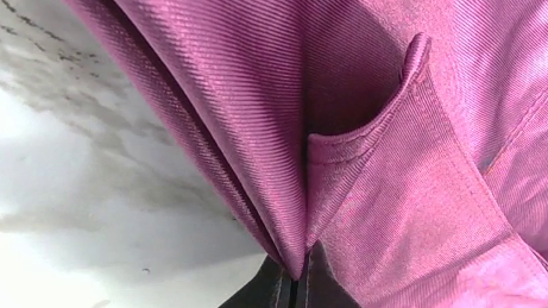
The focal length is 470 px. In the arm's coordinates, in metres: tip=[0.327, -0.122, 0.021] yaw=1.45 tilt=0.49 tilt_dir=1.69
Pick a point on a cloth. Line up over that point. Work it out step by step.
Cloth: pixel (458, 168)
Going straight down, the gripper lands at: (292, 236)
Error right in the image ≈ 0.061 m
Error up in the image ≈ 0.008 m
Image right, in the arm's axes = (cos(yaw), sin(yaw)) = (cos(1.45), sin(1.45)) = (0.121, 0.993)
Image up, in the arm's axes = (-sin(yaw), cos(yaw)) = (-0.993, 0.121)
Move = error right × image right + error up × image up = 0.061 × (0.121, 0.993) + 0.008 × (-0.993, 0.121) = (-0.001, 0.062) m
Target = tip + move = (0.327, -0.122) + (-0.001, 0.062) = (0.326, -0.060) m
Distance to move = √((-0.001)² + 0.062²) = 0.062 m
Lined up already (within 0.02 m)? 0.062 ≥ 0.02, so no
